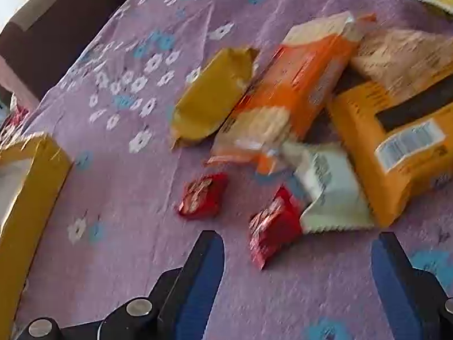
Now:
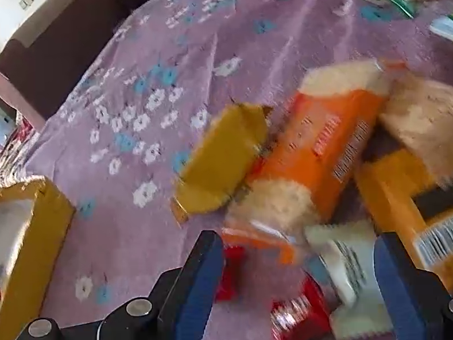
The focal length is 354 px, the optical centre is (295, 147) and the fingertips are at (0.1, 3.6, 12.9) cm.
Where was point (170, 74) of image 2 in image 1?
[168, 40]
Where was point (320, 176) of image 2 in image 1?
[297, 103]
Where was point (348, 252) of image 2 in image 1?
[319, 159]
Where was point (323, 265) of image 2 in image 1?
[296, 175]
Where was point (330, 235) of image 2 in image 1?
[304, 149]
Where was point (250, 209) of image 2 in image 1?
[235, 134]
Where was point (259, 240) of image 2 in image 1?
[242, 160]
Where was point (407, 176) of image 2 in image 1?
[372, 99]
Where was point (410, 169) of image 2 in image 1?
[374, 94]
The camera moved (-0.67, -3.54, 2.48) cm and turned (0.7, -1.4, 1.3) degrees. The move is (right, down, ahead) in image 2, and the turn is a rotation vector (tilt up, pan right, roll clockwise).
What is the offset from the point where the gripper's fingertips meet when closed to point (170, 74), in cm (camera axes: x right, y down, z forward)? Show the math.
Same point in image 1: (168, 40)
Lens distortion: too large to triangulate
Estimated depth ≈ 33.7 cm
Right of the camera ≈ -12.6 cm
Down from the camera ≈ -7.4 cm
From the fingertips = (right, down, depth) - fingertips = (-12.6, -7.4, 33.7) - (0.1, 3.6, 12.9) = (-12.7, -11.0, 20.8) cm
Is that point where the fingertips would close? no
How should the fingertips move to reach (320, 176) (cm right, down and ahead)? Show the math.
Same point in image 1: (297, 103)
Lens distortion: small
With the camera's turn undone = (297, 103) rotated by (-0.7, 1.4, -1.3) degrees = (305, 107)
Disparity in y = 107 - 176 = -69 px
Pixels from centre = 107 - 147 = -40 px
Depth = (focal length × move down - pixels from centre × move ahead) / disparity = (354 × (-3.54) - (-40) × 2.48) / (-69) = (-1253.16 - (-99.2)) / (-69) = -1153.96 / (-69) = 16.7 cm
Right of the camera = (x - centre x) × depth / focal length = (320 - 295) × 16.7 / 354 = 1.2 cm
Down from the camera = (y - centre y) × depth / focal length = (176 - 147) × 16.7 / 354 = 1.4 cm
From the fingertips = (right, down, depth) - fingertips = (1.2, 1.4, 16.7) - (0.1, 3.6, 12.9) = (1.1, -2.2, 3.8) cm
Is that point where the fingertips would close? no
